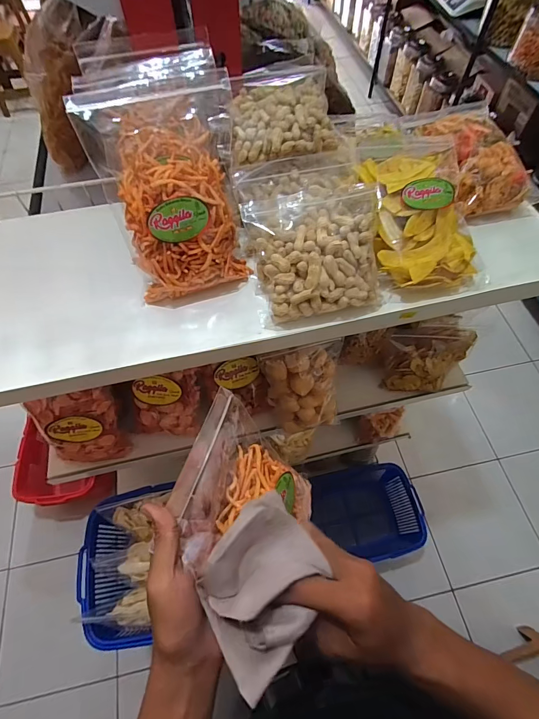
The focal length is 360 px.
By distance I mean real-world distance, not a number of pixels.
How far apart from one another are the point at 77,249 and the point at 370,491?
138.8 centimetres

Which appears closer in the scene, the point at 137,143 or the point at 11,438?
the point at 137,143

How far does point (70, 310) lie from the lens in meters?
0.473

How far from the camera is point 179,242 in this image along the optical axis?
1.383 feet

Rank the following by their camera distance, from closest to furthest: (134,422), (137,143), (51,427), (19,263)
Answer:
(137,143), (19,263), (51,427), (134,422)

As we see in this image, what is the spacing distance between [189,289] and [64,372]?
17.8cm

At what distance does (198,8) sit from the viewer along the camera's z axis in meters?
0.444

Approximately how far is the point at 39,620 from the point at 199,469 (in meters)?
1.630

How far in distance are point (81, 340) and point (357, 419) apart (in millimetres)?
846

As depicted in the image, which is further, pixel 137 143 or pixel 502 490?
pixel 502 490

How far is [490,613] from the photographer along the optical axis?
1516 millimetres

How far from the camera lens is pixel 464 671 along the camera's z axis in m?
0.302

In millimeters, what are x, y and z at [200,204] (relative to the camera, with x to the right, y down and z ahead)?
(-79, -175, 410)

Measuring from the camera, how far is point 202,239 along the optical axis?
431 mm

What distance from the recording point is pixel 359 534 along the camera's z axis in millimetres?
1477

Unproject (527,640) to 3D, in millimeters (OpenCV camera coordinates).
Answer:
(895, 975, 1257)

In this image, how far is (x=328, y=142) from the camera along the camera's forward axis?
0.475m

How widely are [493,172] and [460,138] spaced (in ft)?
0.305

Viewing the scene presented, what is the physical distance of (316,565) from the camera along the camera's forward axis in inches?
11.00

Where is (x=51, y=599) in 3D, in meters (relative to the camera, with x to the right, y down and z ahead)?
(-0.881, 0.969, 1.463)

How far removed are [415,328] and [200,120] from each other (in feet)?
1.735

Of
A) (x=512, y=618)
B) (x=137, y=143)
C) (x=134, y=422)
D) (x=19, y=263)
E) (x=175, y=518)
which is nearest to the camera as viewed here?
(x=175, y=518)
